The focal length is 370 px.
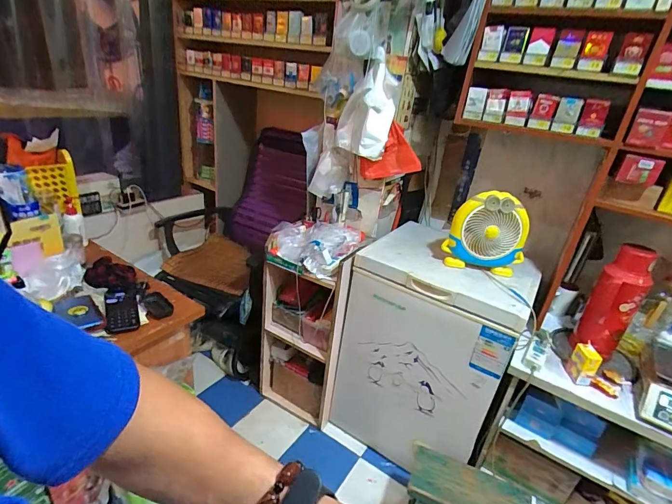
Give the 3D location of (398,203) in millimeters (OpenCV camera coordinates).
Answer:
(250, -194, 1498)

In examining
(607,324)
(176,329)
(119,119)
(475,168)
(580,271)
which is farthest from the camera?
(119,119)

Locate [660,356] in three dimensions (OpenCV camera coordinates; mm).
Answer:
(996, 322, 1150)

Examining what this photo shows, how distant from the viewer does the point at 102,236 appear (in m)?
1.76

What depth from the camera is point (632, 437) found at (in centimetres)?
113.9

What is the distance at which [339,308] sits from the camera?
53.35 inches

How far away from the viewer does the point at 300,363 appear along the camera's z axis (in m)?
1.55

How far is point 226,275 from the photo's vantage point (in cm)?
174.1

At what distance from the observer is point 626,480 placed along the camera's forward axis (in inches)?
44.53

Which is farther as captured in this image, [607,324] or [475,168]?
[475,168]

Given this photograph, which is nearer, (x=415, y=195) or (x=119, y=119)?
(x=415, y=195)

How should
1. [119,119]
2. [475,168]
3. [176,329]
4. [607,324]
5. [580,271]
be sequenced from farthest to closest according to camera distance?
[119,119] → [475,168] → [580,271] → [607,324] → [176,329]

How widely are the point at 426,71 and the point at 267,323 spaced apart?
1.14 m

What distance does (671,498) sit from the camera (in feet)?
3.41

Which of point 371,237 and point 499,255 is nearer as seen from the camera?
point 499,255

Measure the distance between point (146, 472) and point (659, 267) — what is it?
5.260ft

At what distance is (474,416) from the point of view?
119.4cm

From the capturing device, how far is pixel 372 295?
126.4 cm

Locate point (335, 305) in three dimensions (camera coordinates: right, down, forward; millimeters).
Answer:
(-1, 195, 1360)

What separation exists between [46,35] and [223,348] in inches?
55.84

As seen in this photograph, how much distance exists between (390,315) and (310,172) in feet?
2.10

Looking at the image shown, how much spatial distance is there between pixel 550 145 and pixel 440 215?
0.51m

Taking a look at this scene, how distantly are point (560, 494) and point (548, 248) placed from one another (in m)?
0.85
